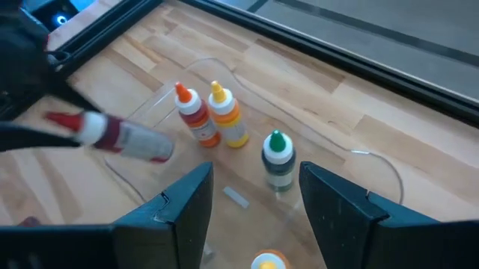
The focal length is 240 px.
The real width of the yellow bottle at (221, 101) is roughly 3.1 cm.
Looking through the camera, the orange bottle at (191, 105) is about 27.4 cm away.
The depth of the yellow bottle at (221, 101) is 26.3 cm.
